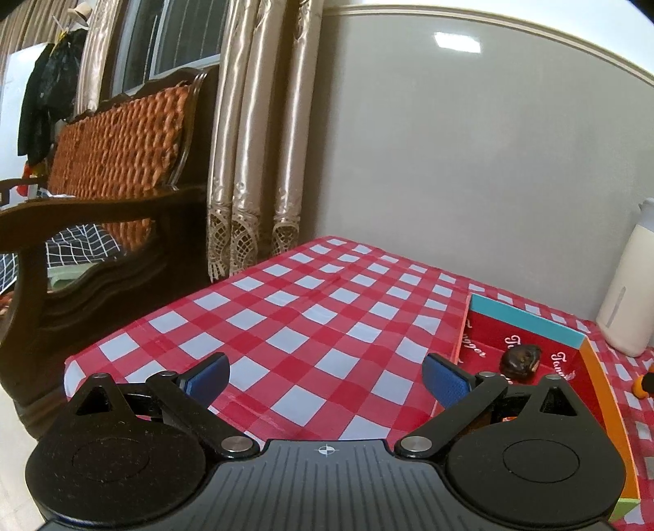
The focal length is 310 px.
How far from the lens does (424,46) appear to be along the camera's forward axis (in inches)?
18.03

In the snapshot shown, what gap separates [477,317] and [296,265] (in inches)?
10.79

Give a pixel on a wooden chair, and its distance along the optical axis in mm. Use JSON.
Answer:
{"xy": [113, 164], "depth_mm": 767}

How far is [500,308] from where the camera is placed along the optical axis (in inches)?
12.18

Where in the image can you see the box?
(589,367)

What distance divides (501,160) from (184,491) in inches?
24.21

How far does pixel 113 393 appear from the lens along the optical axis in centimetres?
7.1

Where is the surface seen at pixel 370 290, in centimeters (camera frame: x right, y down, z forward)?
(6.1, 1.1, 42.8)

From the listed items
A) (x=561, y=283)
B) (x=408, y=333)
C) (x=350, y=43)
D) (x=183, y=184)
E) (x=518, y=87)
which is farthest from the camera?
(x=183, y=184)

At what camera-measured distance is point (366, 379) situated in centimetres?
26.0

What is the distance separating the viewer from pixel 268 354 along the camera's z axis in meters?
0.27

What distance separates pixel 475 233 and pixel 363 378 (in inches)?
16.47

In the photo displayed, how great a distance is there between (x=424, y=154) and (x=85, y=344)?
793 mm

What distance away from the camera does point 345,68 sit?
0.55 metres

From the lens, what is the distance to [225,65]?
20.63 inches

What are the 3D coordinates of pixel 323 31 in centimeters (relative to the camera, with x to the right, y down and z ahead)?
(-0.9, -58.7, 53.7)

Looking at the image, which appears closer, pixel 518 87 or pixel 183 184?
pixel 518 87

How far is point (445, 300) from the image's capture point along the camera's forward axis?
1.408ft

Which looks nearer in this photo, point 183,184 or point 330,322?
point 330,322
